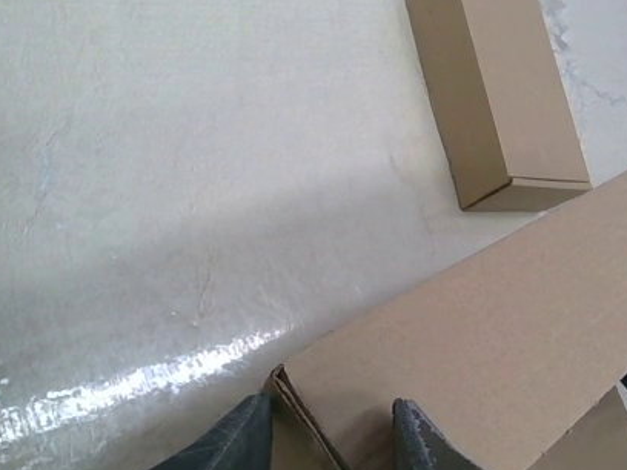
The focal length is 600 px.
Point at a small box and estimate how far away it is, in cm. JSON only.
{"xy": [504, 125], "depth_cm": 41.5}
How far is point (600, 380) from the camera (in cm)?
18.4
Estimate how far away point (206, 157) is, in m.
0.342
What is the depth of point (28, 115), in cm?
29.4
